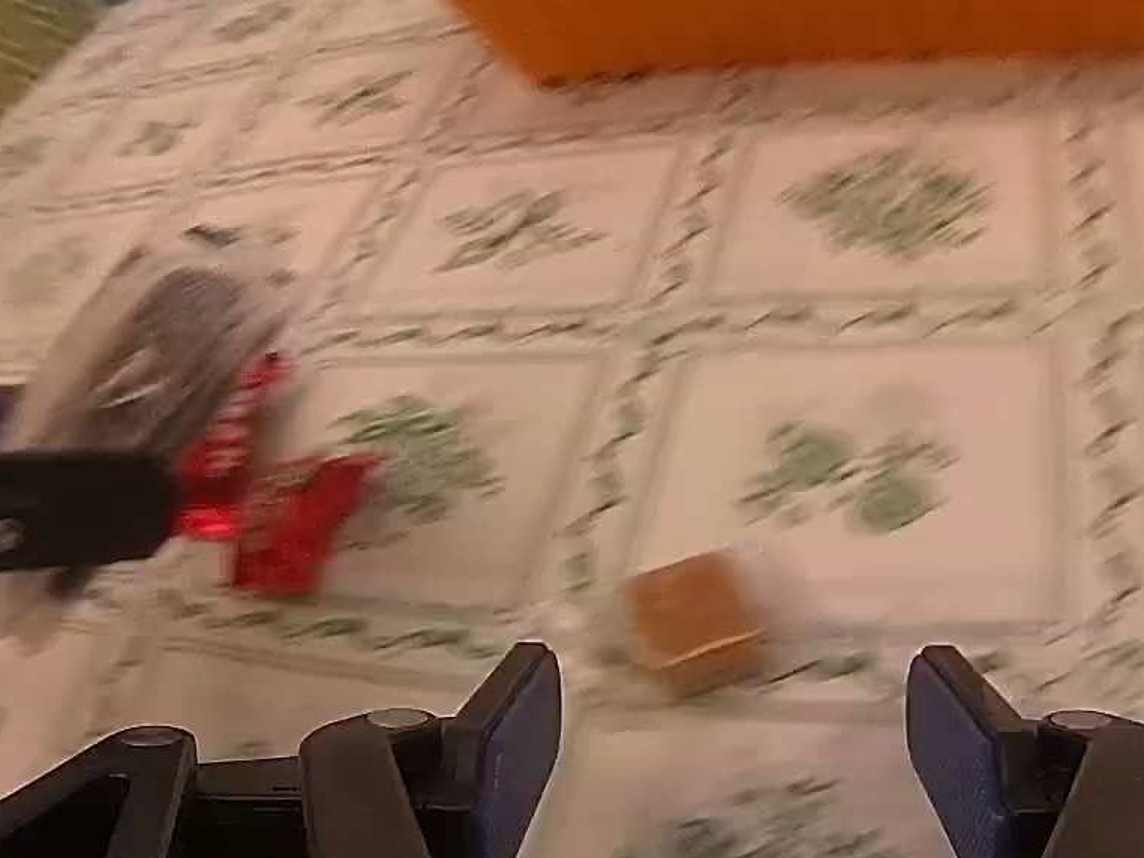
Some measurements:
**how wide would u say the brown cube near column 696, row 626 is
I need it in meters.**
0.020 m.

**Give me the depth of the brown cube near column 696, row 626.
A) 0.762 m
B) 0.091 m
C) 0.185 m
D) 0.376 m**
C) 0.185 m

